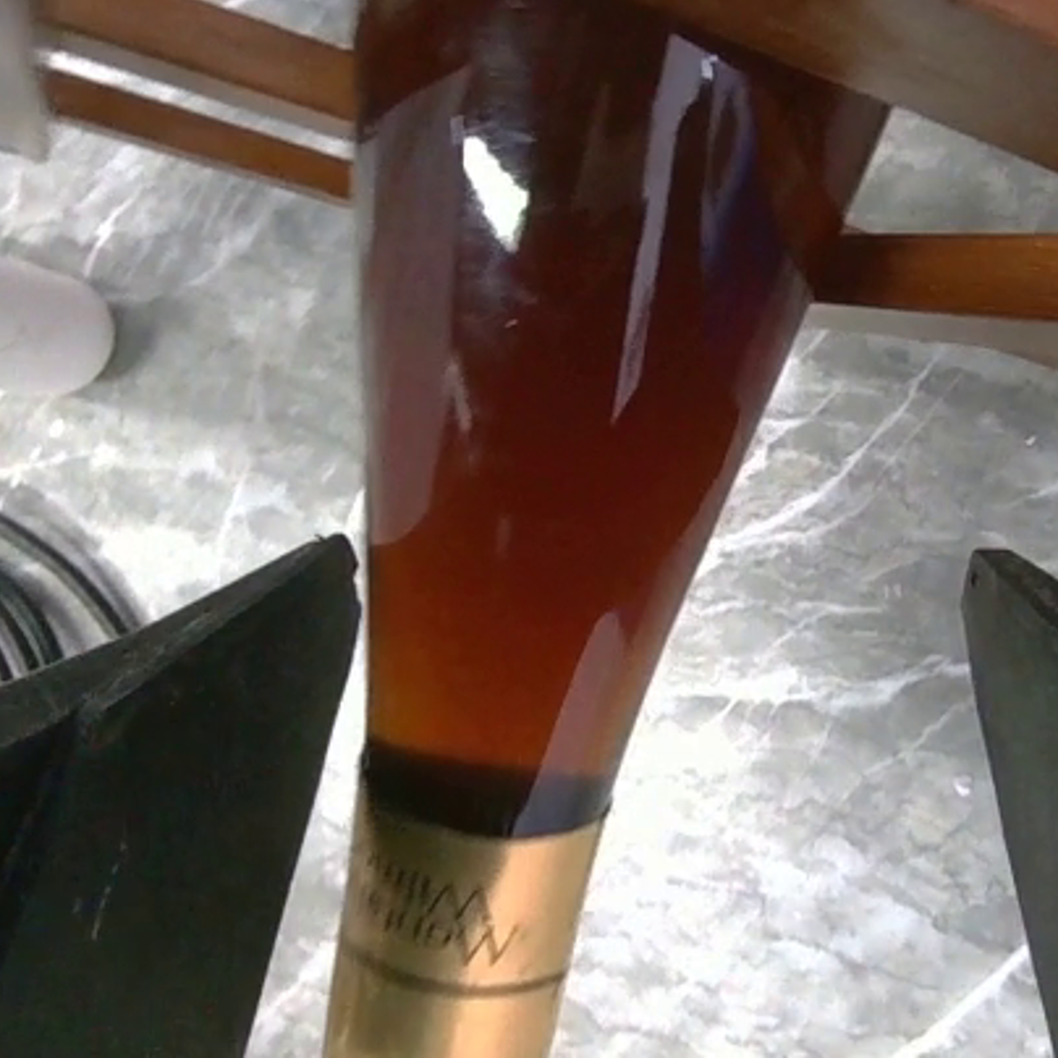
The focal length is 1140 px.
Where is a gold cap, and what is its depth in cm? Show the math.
Location: (459, 928)
Endpoints: (342, 925), (568, 955)
Size in pixels = √((568 − 342)² + (955 − 925)²) = 228 px
Actual size ≈ 2.7 cm
Distance = focal length × actual size ÷ size in pixels = 1140 × 2.7 ÷ 228 = 13.5 cm
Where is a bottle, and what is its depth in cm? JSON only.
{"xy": [606, 168], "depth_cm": 10.6}
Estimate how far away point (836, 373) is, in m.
0.26
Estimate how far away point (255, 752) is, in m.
0.12
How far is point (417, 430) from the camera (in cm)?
11.6
